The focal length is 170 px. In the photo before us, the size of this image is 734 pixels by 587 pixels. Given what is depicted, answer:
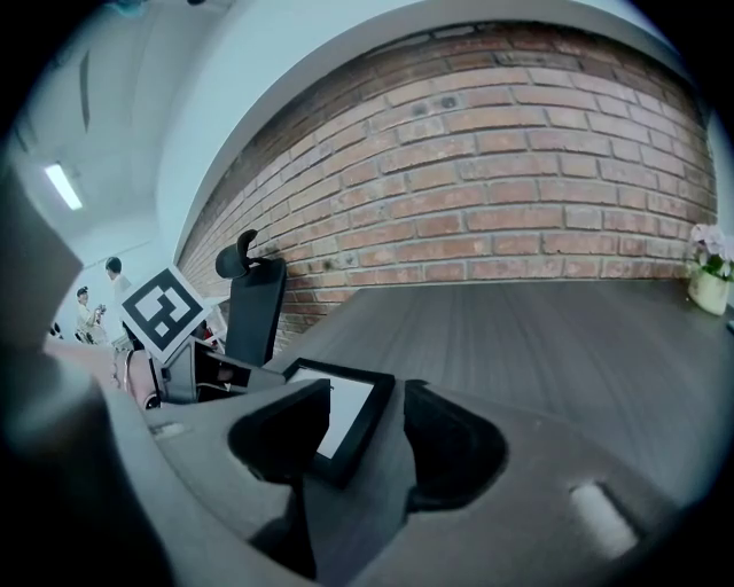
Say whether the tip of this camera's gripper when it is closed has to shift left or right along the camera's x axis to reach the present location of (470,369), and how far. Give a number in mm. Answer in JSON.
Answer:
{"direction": "right", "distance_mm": 126}

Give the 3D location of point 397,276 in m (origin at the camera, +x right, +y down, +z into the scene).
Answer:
(0.083, -0.049, 0.496)

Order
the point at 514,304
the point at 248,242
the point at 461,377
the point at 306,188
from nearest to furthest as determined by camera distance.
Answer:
the point at 461,377, the point at 514,304, the point at 306,188, the point at 248,242

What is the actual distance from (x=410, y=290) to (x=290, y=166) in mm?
589

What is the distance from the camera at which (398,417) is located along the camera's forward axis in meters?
0.146

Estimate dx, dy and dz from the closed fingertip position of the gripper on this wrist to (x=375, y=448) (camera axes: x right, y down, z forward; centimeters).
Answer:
(1.3, 8.2, 1.5)

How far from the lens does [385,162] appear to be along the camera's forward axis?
38.3cm

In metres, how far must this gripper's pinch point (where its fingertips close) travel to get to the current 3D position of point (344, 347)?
0.177

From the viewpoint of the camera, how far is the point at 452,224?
377 mm

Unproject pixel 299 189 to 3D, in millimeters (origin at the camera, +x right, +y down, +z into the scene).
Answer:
(-238, -360, 525)

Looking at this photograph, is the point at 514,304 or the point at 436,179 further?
the point at 436,179

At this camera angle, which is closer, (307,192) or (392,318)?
(392,318)

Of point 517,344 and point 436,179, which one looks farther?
point 436,179

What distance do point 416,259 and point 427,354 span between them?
293mm

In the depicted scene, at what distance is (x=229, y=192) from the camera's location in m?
0.710

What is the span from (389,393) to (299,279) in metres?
0.625

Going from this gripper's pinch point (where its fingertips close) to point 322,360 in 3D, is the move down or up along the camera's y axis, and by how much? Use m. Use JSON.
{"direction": "down", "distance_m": 0.051}

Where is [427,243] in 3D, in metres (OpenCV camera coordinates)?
(0.149, -0.128, 0.423)

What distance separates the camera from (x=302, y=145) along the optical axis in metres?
0.453

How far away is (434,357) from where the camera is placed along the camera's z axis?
0.697 feet

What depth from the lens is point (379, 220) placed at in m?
0.456

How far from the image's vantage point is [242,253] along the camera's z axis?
0.496 m

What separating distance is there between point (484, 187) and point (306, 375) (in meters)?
0.503

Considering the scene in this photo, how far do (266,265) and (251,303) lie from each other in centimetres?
16.7

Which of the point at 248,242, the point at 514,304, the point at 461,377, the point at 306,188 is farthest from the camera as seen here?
the point at 248,242

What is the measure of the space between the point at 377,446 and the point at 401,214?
0.459 meters

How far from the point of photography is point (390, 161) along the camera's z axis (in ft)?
1.236
